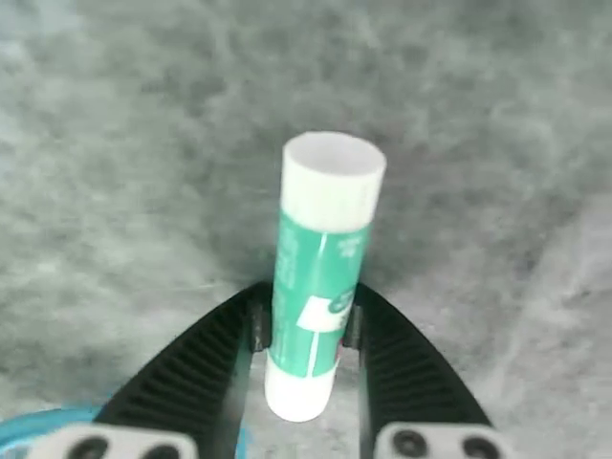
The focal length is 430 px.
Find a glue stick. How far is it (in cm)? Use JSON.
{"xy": [321, 174], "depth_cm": 8.2}
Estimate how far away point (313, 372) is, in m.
0.117
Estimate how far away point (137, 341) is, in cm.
12.8
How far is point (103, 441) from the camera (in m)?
0.072
